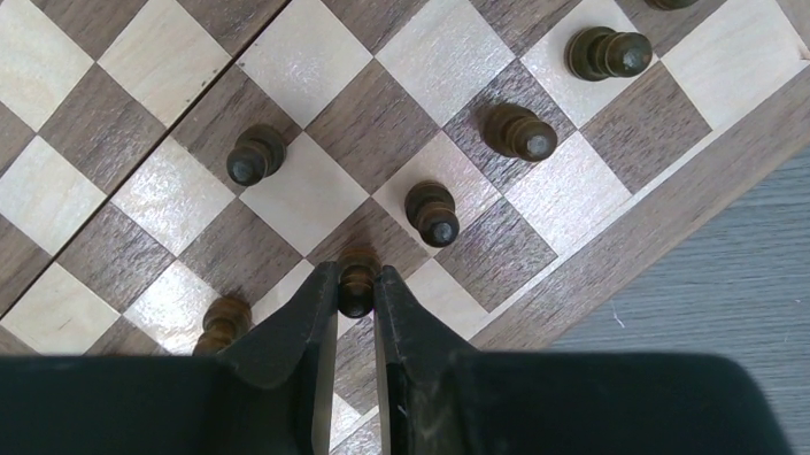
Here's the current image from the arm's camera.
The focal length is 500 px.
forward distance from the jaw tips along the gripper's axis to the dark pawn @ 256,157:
1.3 cm
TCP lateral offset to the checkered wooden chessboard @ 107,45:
left by 7.3 cm
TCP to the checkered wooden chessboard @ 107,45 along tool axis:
5.1 cm
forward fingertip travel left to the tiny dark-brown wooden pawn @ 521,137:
1.7 cm
